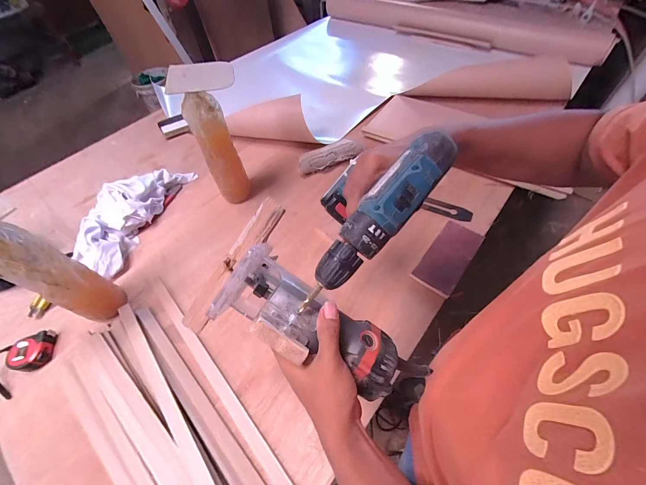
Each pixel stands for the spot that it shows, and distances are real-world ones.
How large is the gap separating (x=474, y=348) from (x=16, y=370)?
0.831 metres

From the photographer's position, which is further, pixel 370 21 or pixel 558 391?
pixel 370 21

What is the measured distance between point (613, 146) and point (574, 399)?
274 mm

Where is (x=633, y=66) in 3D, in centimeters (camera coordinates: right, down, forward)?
(162.7, -92.0, 147.2)

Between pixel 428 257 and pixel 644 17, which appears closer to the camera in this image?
pixel 428 257

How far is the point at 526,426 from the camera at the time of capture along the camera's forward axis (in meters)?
0.194

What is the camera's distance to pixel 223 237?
737 millimetres

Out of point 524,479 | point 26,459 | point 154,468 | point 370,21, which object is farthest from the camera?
point 370,21

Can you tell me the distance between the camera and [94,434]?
48.9cm

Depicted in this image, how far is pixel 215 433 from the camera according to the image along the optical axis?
0.482 meters

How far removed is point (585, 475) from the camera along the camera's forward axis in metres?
0.148

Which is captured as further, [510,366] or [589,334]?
[510,366]

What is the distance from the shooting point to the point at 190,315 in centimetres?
35.5

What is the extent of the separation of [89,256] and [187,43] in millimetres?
1839

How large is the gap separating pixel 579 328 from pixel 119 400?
2.214ft

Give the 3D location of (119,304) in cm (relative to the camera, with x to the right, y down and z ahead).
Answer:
(-44.4, 13.6, 61.3)

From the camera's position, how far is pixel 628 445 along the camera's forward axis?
0.137 meters

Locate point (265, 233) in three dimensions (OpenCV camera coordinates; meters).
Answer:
(-0.071, -0.011, 0.345)

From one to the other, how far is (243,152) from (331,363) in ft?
2.638

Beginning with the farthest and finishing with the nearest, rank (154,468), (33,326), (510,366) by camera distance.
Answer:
1. (33,326)
2. (154,468)
3. (510,366)

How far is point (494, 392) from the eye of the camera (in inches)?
10.33

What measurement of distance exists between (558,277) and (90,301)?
2.436 ft

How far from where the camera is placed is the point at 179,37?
1790 mm
